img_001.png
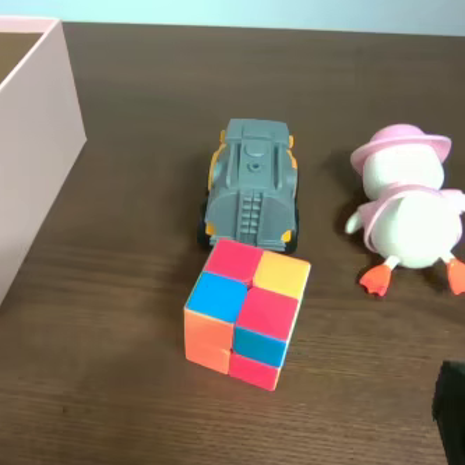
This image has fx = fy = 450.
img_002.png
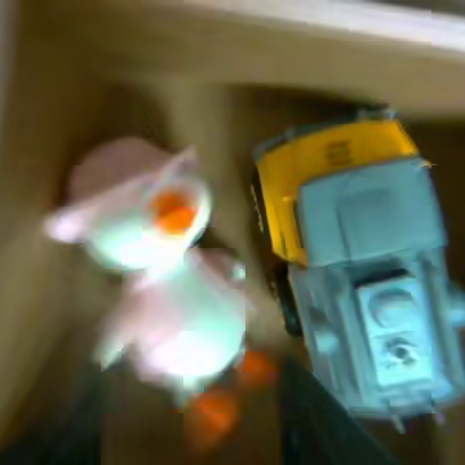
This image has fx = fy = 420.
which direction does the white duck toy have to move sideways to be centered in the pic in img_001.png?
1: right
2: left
2

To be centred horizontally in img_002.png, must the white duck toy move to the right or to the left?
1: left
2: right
2

